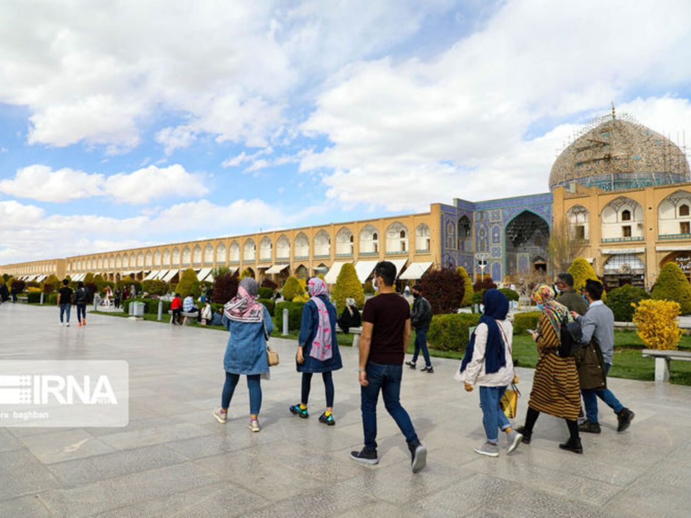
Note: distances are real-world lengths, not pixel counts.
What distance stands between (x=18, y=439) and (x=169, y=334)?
885cm

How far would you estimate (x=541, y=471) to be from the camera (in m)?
3.24

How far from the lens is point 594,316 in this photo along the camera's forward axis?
425cm

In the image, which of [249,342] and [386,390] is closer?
[386,390]

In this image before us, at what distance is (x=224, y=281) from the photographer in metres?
18.9

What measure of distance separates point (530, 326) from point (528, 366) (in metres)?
5.52

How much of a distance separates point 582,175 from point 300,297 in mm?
32823

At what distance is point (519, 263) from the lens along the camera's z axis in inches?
1520

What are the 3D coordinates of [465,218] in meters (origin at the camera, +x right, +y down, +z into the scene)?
(9.82, -3.29, 40.27)

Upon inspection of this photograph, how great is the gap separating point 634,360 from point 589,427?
5.05 m

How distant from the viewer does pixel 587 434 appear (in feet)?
13.5

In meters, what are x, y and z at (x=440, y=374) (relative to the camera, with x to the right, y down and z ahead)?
(1.33, 1.63, 6.97)

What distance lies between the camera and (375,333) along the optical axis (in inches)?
130

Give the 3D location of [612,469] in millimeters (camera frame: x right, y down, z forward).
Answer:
(1787, 1405, 3278)

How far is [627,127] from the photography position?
40513 mm

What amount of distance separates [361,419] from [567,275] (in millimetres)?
2255

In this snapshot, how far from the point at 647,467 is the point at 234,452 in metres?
2.84

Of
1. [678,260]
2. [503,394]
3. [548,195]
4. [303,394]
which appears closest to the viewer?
[503,394]

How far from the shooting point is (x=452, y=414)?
4.73 metres

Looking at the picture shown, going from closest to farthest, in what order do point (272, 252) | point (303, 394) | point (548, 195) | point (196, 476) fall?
point (196, 476)
point (303, 394)
point (548, 195)
point (272, 252)

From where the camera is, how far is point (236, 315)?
13.5 ft

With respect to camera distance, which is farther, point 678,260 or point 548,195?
point 548,195
